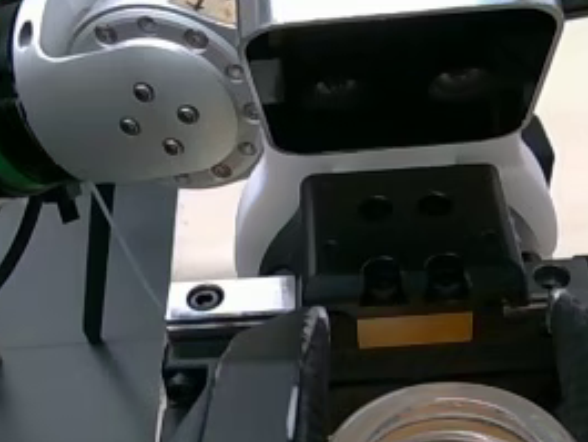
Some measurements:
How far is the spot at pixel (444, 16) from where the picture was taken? 10.4 cm
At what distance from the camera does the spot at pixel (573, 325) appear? 8.7 cm
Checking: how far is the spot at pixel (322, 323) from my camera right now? 9.0 cm
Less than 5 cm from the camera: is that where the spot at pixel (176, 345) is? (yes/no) no
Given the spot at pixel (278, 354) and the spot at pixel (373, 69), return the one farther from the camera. the spot at pixel (373, 69)
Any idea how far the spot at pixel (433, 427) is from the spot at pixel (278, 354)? 2.7 cm
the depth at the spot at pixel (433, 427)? 9.6 cm
